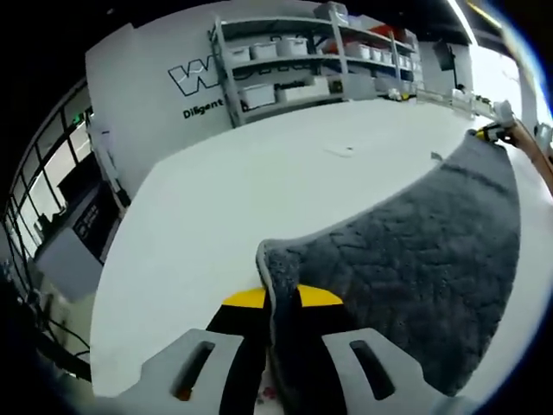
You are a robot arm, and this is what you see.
State how much farther from the camera pixel 327,79 is than pixel 216,76.
=> About 28 cm
State how much farther from the camera pixel 289,87 is than pixel 173,271.
=> About 212 cm
State how much farther from the camera pixel 160,97 is than pixel 148,334.
=> About 147 cm
